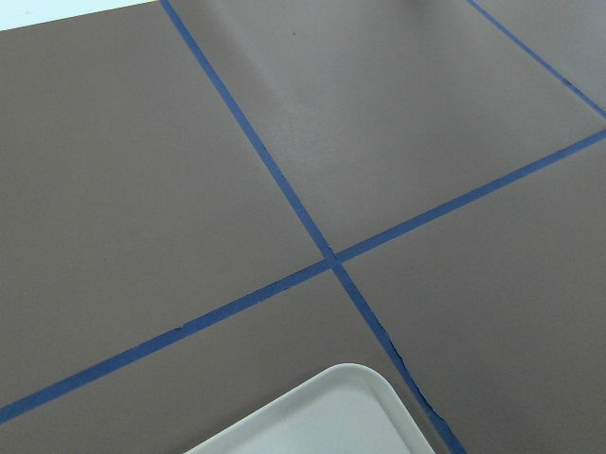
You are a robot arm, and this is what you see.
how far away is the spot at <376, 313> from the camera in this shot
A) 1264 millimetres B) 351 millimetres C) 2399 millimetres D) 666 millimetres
B)
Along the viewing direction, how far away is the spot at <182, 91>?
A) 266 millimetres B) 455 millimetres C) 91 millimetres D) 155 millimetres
B)
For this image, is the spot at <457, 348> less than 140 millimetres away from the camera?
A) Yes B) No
B)
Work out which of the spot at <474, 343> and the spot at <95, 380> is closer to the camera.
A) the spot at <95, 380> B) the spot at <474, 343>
A)
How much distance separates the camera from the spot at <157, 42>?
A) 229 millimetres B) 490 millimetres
B)
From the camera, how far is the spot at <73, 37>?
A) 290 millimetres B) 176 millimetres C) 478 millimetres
C)
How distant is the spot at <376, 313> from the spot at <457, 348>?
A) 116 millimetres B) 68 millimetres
B)
